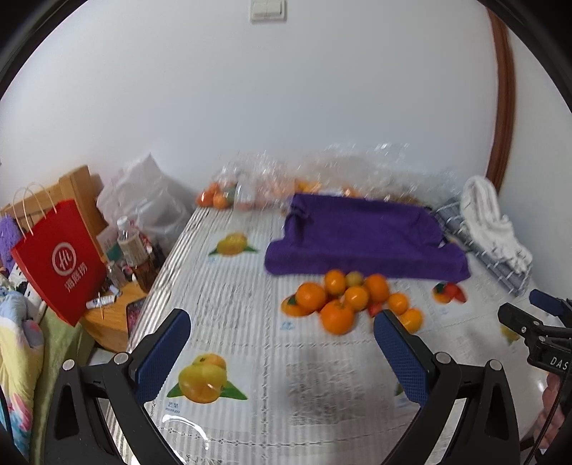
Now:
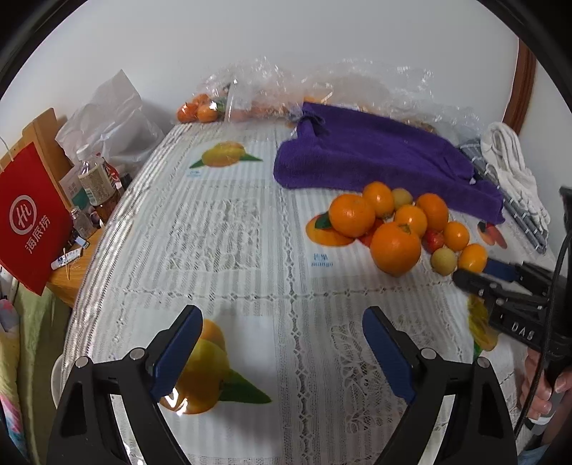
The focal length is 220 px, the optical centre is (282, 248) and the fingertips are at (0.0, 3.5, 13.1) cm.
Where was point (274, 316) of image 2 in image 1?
[254, 356]
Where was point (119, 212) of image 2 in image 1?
[160, 283]
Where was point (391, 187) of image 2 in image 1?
[347, 271]
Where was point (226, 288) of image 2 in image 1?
[230, 339]
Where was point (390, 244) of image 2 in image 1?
[329, 317]
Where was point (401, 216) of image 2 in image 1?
[347, 295]
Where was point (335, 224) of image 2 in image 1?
[298, 303]
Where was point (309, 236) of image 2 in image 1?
[282, 310]
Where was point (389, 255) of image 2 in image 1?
[329, 324]
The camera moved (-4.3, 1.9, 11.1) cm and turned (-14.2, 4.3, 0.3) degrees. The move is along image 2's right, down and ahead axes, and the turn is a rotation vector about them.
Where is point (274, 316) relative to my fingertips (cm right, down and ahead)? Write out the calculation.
Match in image 1: (254, 356)
Lens distortion: too large to triangulate
Depth by eye ≈ 13.6 cm
Right of the camera ≈ -0.5 cm
Down from the camera ≈ 4.4 cm
From the fingertips = (right, down, depth) - fingertips = (-0.5, 4.4, 13.6) - (0.0, 3.5, 13.1) = (-0.5, 0.9, 0.5) cm
Between the fingers? maybe
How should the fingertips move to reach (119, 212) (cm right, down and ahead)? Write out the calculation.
Match in image 1: (160, 283)
Lens distortion: too large to triangulate
Depth by eye ≈ 18.6 cm
Right of the camera ≈ -17.4 cm
Down from the camera ≈ -3.8 cm
From the fingertips = (right, down, depth) - fingertips = (-17.4, -3.8, 18.6) - (0.0, 3.5, 13.1) = (-17.4, -7.3, 5.5) cm
Between the fingers? no
